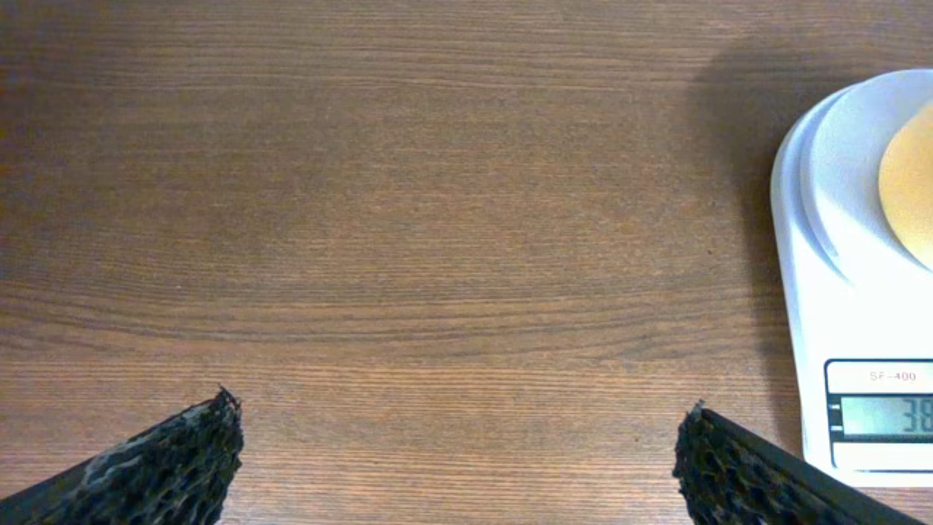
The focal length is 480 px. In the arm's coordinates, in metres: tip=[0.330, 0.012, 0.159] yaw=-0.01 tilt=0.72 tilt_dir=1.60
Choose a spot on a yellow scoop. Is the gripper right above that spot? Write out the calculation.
Yellow scoop: at (906, 177)
Going straight down, the gripper lands at: (475, 406)
Offset right in the image ≈ 0.197 m
Offset up in the image ≈ 0.104 m
Image right, in the arm's axes = (cos(yaw), sin(yaw)) = (cos(-0.01), sin(-0.01)) = (1.000, -0.010)
Image up, in the arm's axes = (-sin(yaw), cos(yaw)) = (0.010, 1.000)
Move = offset right · image right + offset up · image up = 0.197 · (1.000, -0.010) + 0.104 · (0.010, 1.000) = (0.198, 0.102) m
Target = tip + move = (0.330, 0.012) + (0.198, 0.102) = (0.528, 0.114) m
Distance to move = √(0.198² + 0.102²) = 0.223 m
Lined up (within 0.02 m)? 0.223 ≥ 0.02, so no
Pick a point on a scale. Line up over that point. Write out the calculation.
Scale: at (856, 282)
Going straight down, the gripper lands at: (475, 406)
Offset right in the image ≈ 0.196 m
Offset up in the image ≈ 0.064 m
Image right, in the arm's axes = (cos(yaw), sin(yaw)) = (cos(-0.01), sin(-0.01)) = (1.000, -0.010)
Image up, in the arm's axes = (-sin(yaw), cos(yaw)) = (0.010, 1.000)
Move = offset right · image right + offset up · image up = 0.196 · (1.000, -0.010) + 0.064 · (0.010, 1.000) = (0.197, 0.062) m
Target = tip + move = (0.330, 0.012) + (0.197, 0.062) = (0.527, 0.074) m
Distance to move = √(0.197² + 0.062²) = 0.207 m
Lined up before moving (within 0.02 m)? 0.207 ≥ 0.02, so no
